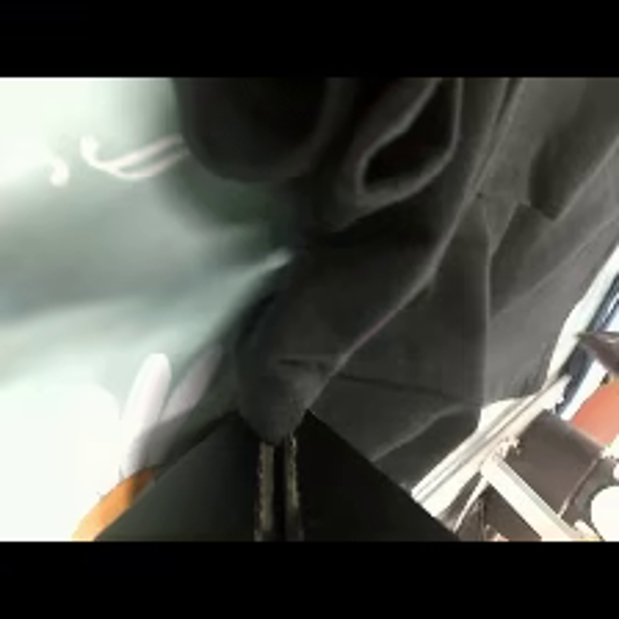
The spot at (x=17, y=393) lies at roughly 0.15 metres from the camera.
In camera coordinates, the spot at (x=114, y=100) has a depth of 0.13 metres.
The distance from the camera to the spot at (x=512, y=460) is 0.67 metres.
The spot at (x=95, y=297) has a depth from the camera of 0.15 metres.
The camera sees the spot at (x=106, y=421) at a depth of 0.17 metres.
